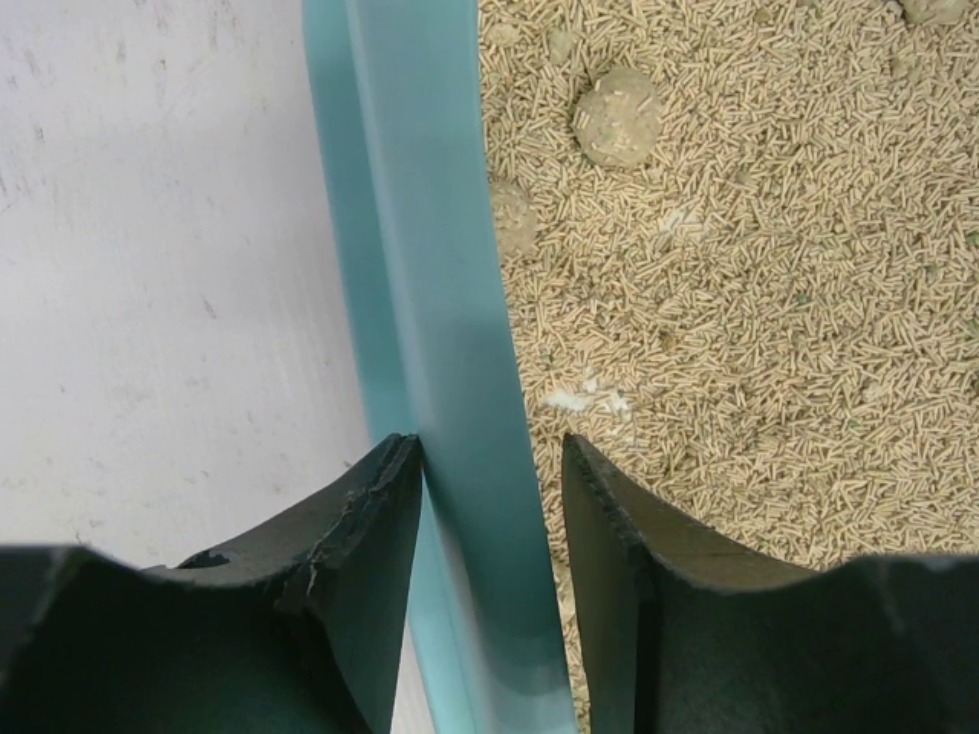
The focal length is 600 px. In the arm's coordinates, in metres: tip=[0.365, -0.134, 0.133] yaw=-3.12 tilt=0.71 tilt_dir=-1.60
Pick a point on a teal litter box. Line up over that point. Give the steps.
Teal litter box: at (392, 61)
Spot straight below the gripper: (490, 445)
Offset right in the image ≈ -0.017 m
Offset up in the image ≈ 0.074 m
Image right, in the arm's axes = (cos(yaw), sin(yaw)) = (cos(-3.12), sin(-3.12)) = (-1.000, -0.022)
Image up, in the arm's axes = (-sin(yaw), cos(yaw)) = (0.022, -1.000)
Move = offset right · image right + offset up · image up = -0.017 · (-1.000, -0.022) + 0.074 · (0.022, -1.000) = (0.019, -0.074) m
Target = tip + move = (0.365, -0.134) + (0.019, -0.074) = (0.384, -0.208) m
Distance to move = √(0.019² + (-0.074)²) = 0.076 m
Lined up before moving (within 0.02 m)? 0.076 ≥ 0.02, so no
